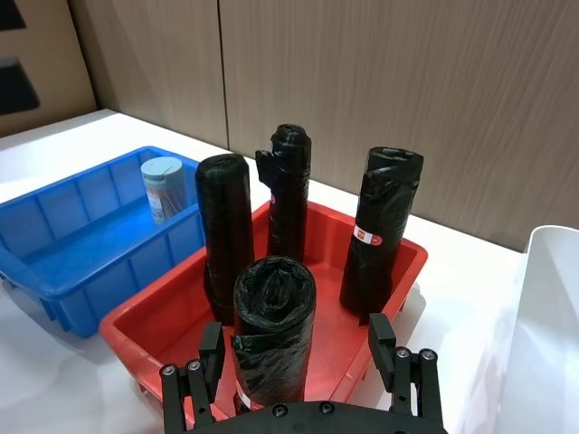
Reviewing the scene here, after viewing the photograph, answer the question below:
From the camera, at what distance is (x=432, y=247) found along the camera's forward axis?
1.512 ft

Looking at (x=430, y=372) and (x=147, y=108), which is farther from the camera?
(x=147, y=108)

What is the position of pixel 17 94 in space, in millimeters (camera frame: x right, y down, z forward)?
(-104, -47, 136)

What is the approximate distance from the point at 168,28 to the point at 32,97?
549mm

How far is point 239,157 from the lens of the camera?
0.895 feet

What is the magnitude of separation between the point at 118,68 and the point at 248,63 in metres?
0.344

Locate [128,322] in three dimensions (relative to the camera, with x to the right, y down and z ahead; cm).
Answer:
(-12.2, 8.0, 27.0)

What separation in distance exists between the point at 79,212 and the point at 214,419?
406 mm

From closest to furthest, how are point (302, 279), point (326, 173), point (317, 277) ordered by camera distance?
point (302, 279), point (317, 277), point (326, 173)

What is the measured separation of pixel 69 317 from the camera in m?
0.306

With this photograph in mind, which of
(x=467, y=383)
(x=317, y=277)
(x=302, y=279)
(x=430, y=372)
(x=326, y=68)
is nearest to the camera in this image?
(x=430, y=372)

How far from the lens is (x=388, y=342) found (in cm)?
14.5

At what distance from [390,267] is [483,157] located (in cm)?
20.8

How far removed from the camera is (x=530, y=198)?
0.420 metres

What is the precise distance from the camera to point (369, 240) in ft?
1.035

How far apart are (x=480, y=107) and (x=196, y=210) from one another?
34.0cm

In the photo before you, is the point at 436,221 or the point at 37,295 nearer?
the point at 37,295

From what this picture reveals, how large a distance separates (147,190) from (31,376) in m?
0.219

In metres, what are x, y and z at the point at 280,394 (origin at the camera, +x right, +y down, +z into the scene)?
(-0.004, 0.091, 0.182)

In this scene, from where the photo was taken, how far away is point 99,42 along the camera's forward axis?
712 millimetres

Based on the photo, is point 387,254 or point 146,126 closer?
point 387,254

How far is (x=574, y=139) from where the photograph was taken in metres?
0.369

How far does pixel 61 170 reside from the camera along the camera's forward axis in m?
0.581
